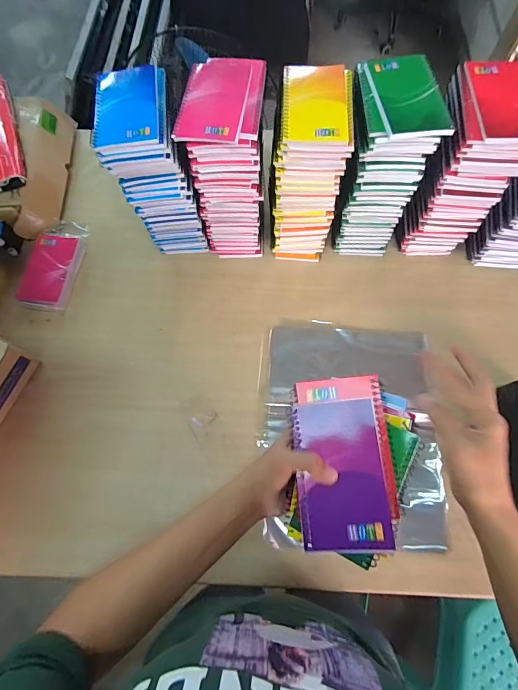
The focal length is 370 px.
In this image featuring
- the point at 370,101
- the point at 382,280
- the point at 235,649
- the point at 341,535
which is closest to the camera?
the point at 235,649

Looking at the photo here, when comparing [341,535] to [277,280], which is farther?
[277,280]

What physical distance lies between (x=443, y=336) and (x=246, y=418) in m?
0.369

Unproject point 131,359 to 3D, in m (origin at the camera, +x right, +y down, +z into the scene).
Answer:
(-0.222, 0.022, 0.652)

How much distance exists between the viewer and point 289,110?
1.507 feet

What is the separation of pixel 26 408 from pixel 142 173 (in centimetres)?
42.8

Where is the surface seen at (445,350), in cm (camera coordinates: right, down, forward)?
(32.4, 0.6, 65.3)

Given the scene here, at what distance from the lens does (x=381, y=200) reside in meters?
0.562

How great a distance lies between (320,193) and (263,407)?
0.340 meters

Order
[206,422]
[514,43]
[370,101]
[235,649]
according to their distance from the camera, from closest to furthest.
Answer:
[235,649] < [370,101] < [206,422] < [514,43]

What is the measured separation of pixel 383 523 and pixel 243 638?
5.78 inches

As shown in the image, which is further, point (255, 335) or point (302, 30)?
point (302, 30)

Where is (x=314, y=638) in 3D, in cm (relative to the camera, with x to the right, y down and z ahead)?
(4.0, 21.3, 29.0)

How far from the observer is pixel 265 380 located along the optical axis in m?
0.625

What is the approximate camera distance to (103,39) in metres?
1.830

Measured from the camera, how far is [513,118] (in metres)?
0.450

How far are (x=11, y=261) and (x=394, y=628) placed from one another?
161.4 centimetres

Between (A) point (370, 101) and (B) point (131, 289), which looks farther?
(B) point (131, 289)

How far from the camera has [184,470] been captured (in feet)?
1.925

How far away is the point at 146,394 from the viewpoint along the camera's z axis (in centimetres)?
62.9

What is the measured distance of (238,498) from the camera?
14.61 inches

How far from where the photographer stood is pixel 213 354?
65.3 cm

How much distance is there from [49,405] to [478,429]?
2.016 ft
